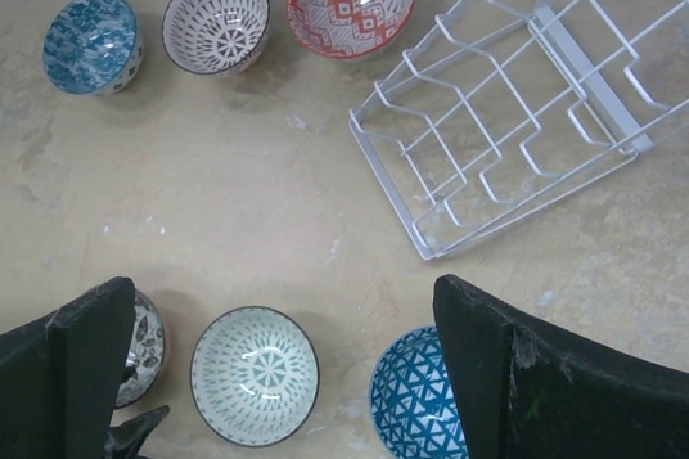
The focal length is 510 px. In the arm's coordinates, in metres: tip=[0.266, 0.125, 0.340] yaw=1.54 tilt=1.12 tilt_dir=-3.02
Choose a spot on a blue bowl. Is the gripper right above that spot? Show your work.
Blue bowl: at (413, 408)
Going straight down, the gripper lands at: (392, 319)
Gap right in the picture ≈ 0.015 m
Gap up in the picture ≈ -0.075 m
Picture right, in the arm's axes = (cos(yaw), sin(yaw)) = (cos(1.54), sin(1.54)) = (0.031, 1.000)
Picture up, in the arm's axes = (-sin(yaw), cos(yaw)) = (-1.000, 0.031)
Move = gap right · picture right + gap up · picture up = 0.015 · (0.031, 1.000) + (-0.075) · (-1.000, 0.031) = (0.075, 0.013) m
Goal = tip + move = (0.266, 0.125) + (0.075, 0.013) = (0.341, 0.138) m
Distance to move = √(0.075² + 0.013²) = 0.076 m
Lined up (within 0.02 m)? 0.076 ≥ 0.02, so no
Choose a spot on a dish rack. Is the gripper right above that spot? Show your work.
Dish rack: at (550, 77)
Going straight down, the gripper lands at: (392, 319)
Gap right in the picture ≈ 0.152 m
Gap up in the picture ≈ 0.213 m
Picture right, in the arm's axes = (cos(yaw), sin(yaw)) = (cos(1.54), sin(1.54)) = (0.031, 1.000)
Picture up, in the arm's axes = (-sin(yaw), cos(yaw)) = (-1.000, 0.031)
Move = gap right · picture right + gap up · picture up = 0.152 · (0.031, 1.000) + 0.213 · (-1.000, 0.031) = (-0.208, 0.159) m
Goal = tip + move = (0.266, 0.125) + (-0.208, 0.159) = (0.058, 0.284) m
Distance to move = √((-0.208)² + 0.159²) = 0.262 m
Lined up (within 0.02 m)? 0.262 ≥ 0.02, so no
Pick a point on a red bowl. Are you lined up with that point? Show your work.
Red bowl: at (350, 3)
Going straight down, the gripper lands at: (392, 319)
Gap right in the picture ≈ -0.025 m
Gap up in the picture ≈ 0.312 m
Picture right, in the arm's axes = (cos(yaw), sin(yaw)) = (cos(1.54), sin(1.54)) = (0.031, 1.000)
Picture up, in the arm's axes = (-sin(yaw), cos(yaw)) = (-1.000, 0.031)
Move = gap right · picture right + gap up · picture up = -0.025 · (0.031, 1.000) + 0.312 · (-1.000, 0.031) = (-0.313, -0.015) m
Goal = tip + move = (0.266, 0.125) + (-0.313, -0.015) = (-0.047, 0.110) m
Distance to move = √((-0.313)² + (-0.015)²) = 0.313 m
Lined up (within 0.02 m)? 0.313 ≥ 0.02, so no
